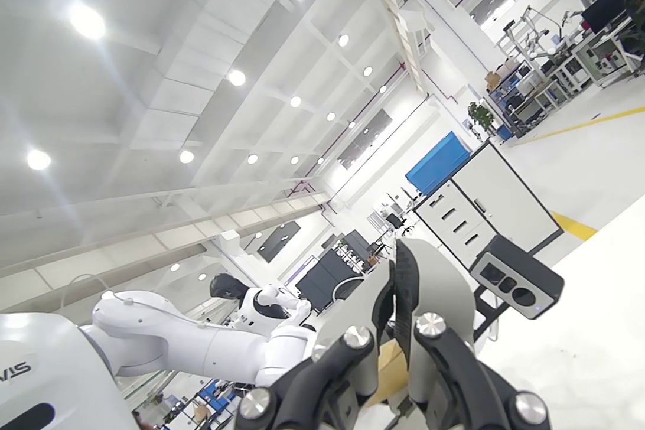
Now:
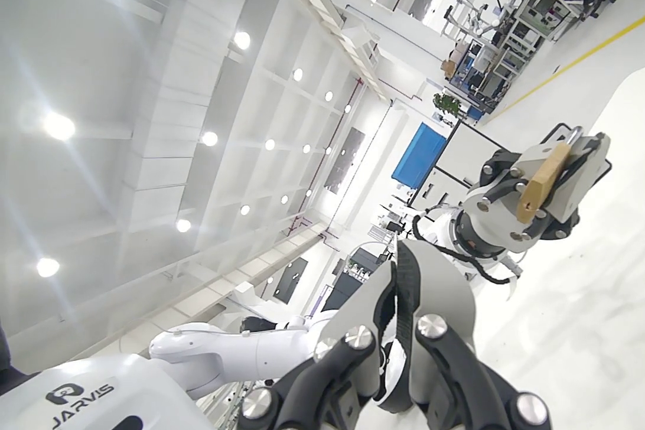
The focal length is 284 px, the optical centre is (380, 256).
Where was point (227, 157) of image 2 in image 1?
[249, 101]
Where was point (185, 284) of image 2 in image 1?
[172, 215]
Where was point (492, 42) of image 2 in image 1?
[542, 68]
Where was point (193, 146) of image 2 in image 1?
[218, 80]
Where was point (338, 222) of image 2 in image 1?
[341, 198]
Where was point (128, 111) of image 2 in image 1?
[158, 26]
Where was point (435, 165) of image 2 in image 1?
[450, 178]
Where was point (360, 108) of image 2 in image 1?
[395, 92]
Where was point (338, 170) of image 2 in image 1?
[356, 147]
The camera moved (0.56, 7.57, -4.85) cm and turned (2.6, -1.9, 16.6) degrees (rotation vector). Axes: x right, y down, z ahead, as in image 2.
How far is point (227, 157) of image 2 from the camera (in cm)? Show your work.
In image 1: (249, 101)
Lens distortion: small
Corrected for the turn = (249, 101) rotated by (-2.6, 1.9, -16.6) degrees = (227, 160)
Parallax in y = 160 - 157 = 3 px, too small to triangulate
Estimated depth ≈ 422.1 cm
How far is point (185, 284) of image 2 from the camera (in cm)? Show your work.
In image 1: (172, 215)
Lens distortion: too large to triangulate
Estimated depth ≈ 468.5 cm
